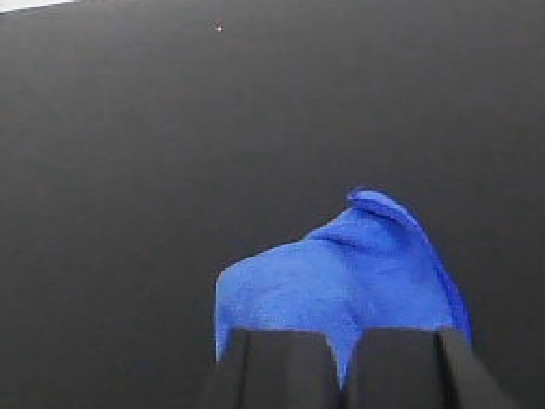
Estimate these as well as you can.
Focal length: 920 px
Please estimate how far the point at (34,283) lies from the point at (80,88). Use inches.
9.2
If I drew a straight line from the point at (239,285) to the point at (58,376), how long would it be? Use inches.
3.3
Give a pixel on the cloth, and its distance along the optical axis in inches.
(337,274), 14.4 inches
